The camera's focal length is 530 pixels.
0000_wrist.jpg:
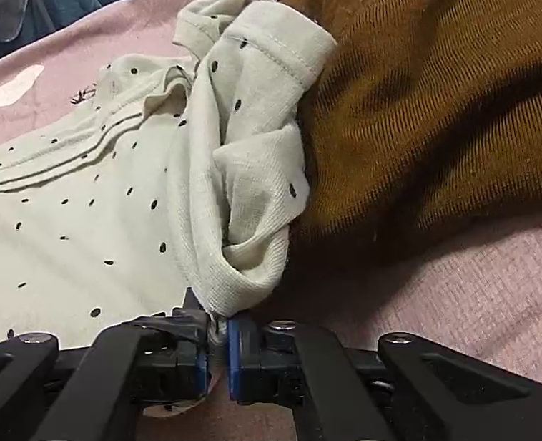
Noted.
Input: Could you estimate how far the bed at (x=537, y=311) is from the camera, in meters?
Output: 0.124 m
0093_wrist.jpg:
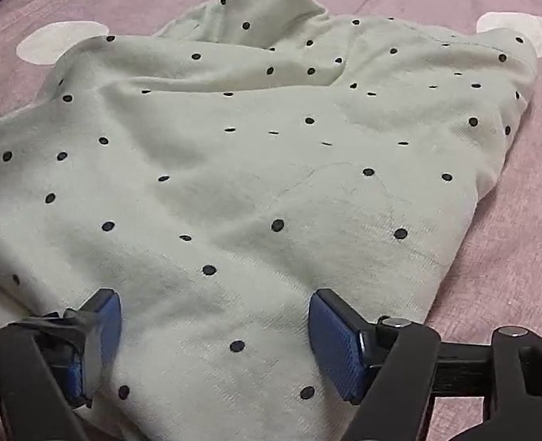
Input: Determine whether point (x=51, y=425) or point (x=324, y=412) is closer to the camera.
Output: point (x=51, y=425)
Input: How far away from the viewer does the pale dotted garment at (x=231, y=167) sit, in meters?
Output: 0.181 m
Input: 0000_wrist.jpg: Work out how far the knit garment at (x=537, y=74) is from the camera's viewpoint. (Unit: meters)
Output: 0.133 m
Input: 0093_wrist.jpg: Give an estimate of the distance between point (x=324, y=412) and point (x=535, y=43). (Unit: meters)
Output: 0.303 m
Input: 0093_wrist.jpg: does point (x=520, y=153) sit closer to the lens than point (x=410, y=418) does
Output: no
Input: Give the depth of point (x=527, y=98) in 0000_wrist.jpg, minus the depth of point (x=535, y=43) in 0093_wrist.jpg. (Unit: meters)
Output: -0.183 m
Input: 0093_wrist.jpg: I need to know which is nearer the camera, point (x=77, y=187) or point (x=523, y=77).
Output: point (x=77, y=187)
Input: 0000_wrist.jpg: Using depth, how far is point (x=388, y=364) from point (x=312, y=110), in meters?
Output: 0.108 m
